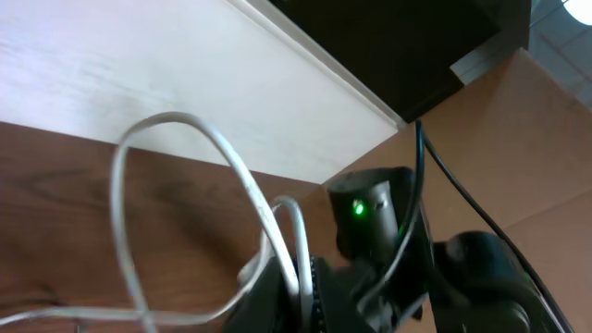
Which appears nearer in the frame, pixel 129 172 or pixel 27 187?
pixel 27 187

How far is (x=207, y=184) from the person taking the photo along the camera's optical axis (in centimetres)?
70.6

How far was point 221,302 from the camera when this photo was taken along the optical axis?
56.3 cm

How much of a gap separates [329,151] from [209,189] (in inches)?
16.51

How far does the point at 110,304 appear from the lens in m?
0.423

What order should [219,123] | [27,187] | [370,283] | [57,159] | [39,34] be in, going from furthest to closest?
[219,123], [57,159], [27,187], [39,34], [370,283]

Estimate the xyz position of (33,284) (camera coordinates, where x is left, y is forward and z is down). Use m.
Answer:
(0.331, 0.372, 0.147)

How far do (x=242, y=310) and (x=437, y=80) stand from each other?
3.415ft

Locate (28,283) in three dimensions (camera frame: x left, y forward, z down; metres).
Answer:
(0.335, 0.369, 0.144)

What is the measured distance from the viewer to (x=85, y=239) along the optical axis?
0.445 m

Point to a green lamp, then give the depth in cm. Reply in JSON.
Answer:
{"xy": [356, 208], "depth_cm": 21.8}

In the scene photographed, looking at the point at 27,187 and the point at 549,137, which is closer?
the point at 27,187

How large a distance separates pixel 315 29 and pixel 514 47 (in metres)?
0.648

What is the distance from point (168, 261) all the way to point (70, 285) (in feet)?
0.488

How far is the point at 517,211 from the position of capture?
792 mm

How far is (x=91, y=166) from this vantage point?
51.1cm

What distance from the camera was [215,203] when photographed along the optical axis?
0.695m

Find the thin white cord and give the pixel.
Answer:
[176, 117]

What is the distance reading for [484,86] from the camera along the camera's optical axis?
0.874 metres

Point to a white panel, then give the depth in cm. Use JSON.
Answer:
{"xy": [139, 64], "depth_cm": 45.2}
